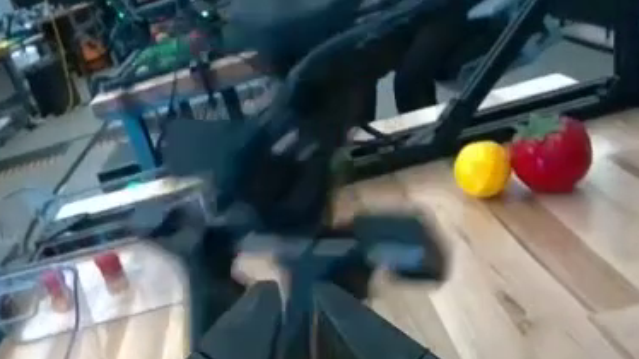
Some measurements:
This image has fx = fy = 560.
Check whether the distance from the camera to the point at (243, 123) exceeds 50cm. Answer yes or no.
No

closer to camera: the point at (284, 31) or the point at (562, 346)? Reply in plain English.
It looks like the point at (284, 31) is nearer.

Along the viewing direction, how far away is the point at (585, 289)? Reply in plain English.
I'd estimate 40.5cm.

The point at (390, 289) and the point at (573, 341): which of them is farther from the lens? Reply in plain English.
The point at (390, 289) is the more distant one.

